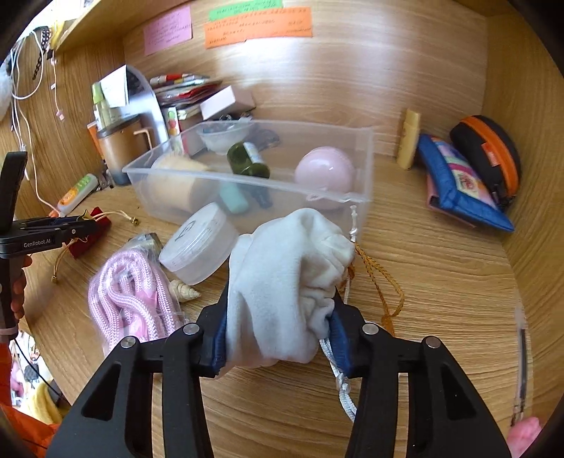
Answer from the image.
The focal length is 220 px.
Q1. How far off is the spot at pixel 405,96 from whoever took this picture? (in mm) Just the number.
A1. 264

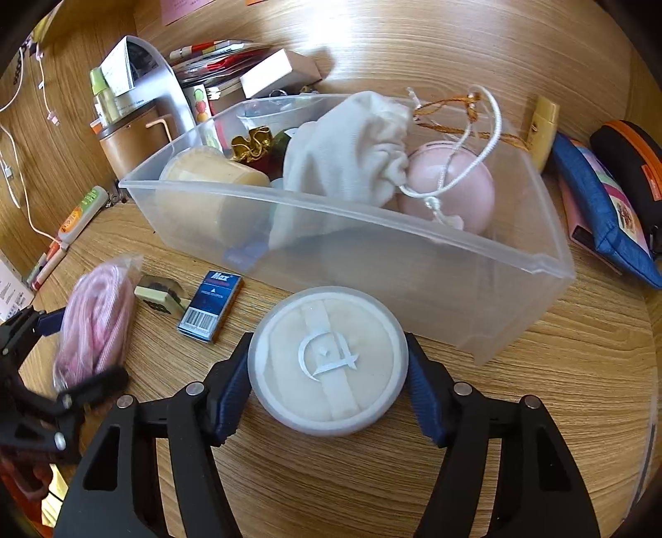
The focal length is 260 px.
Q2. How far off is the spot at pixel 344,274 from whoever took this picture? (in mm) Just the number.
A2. 109

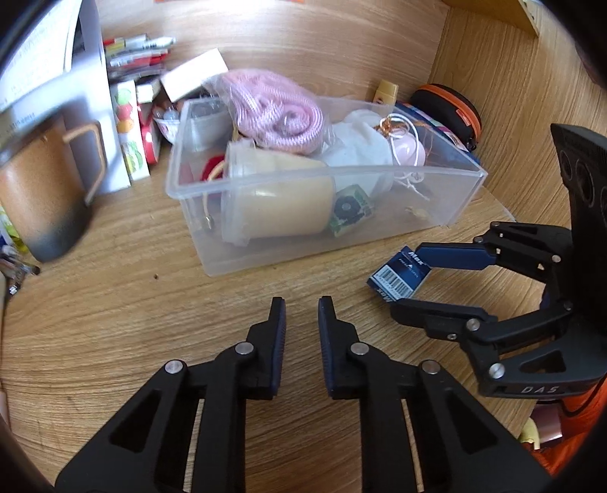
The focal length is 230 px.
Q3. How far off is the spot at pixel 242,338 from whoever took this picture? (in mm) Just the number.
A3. 121

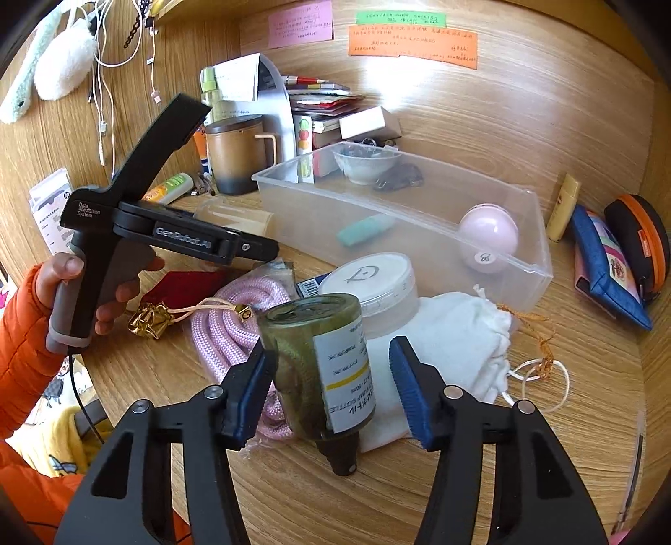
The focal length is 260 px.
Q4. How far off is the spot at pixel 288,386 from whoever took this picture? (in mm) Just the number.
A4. 90

